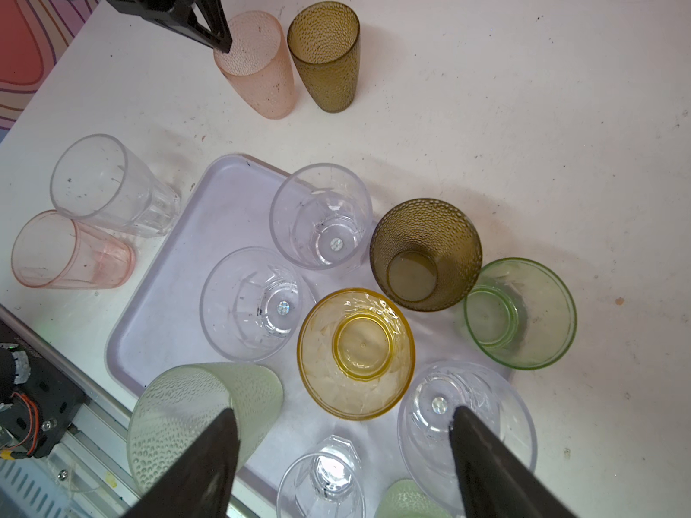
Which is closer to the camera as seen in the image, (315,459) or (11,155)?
(315,459)

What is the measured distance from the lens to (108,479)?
296mm

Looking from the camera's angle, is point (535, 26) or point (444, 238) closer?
point (444, 238)

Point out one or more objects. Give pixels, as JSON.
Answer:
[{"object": "amber glass", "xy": [357, 355]}]

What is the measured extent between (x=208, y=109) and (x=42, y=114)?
270mm

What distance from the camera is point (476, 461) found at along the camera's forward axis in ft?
0.256

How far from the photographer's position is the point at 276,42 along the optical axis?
313 mm

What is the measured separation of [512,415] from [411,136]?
0.893ft

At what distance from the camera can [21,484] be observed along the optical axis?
304 millimetres

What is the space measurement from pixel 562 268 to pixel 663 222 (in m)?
0.102

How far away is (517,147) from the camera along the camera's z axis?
318 millimetres

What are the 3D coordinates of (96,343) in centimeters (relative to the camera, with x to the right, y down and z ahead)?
(-29.0, 9.2, 33.2)

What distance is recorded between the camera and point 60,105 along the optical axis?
16.53 inches

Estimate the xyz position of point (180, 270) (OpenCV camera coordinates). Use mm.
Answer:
(-192, 12, 335)

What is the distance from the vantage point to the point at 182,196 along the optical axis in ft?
1.178

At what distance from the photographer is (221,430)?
0.083 m

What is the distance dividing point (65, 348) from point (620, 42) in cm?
71.4

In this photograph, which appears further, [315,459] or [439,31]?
[439,31]
